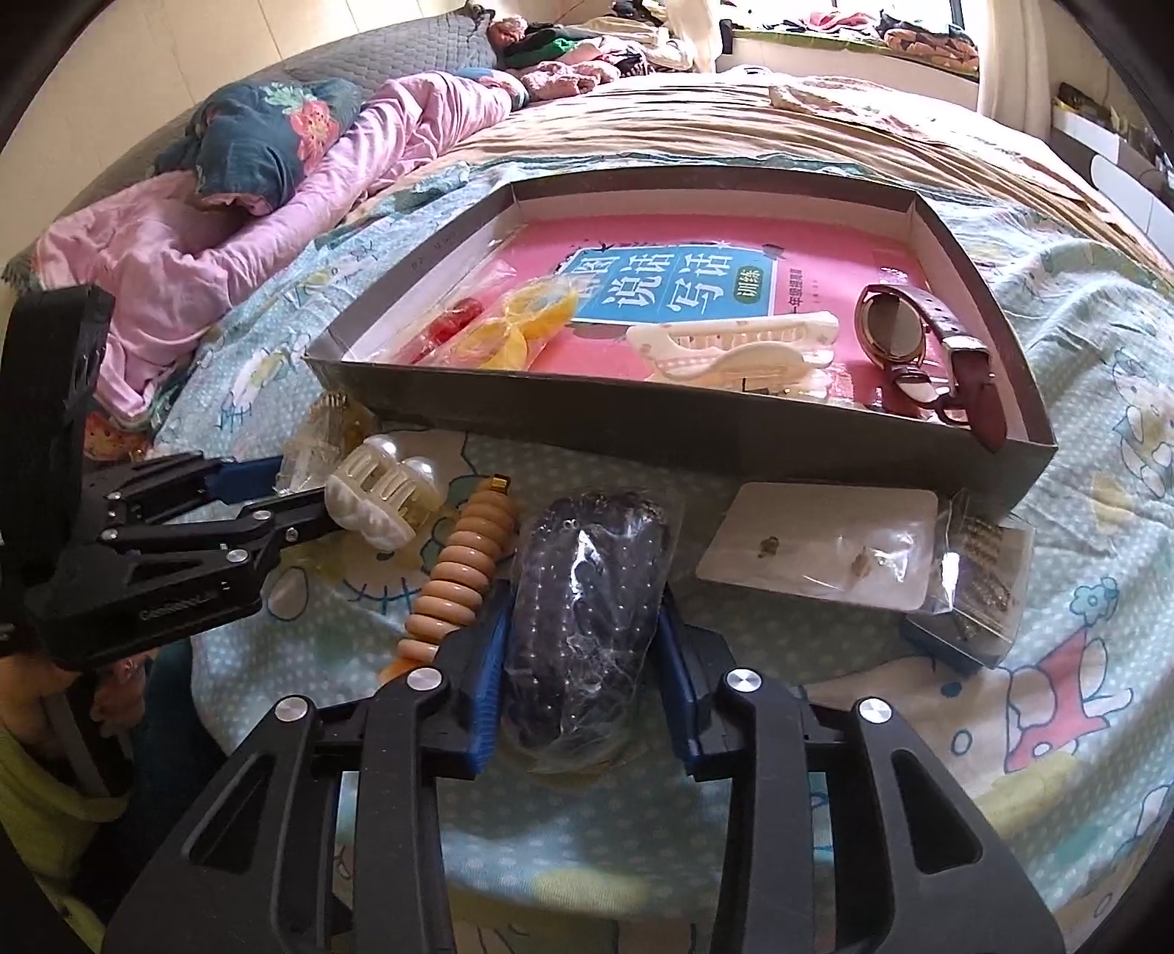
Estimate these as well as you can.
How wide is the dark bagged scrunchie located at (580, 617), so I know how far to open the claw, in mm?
Around 33 millimetres
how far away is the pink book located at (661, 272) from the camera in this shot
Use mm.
Around 215 millimetres
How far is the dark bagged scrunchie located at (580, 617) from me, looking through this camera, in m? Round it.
Around 0.10 metres
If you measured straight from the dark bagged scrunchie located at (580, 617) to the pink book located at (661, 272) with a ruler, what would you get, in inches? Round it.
Around 7 inches
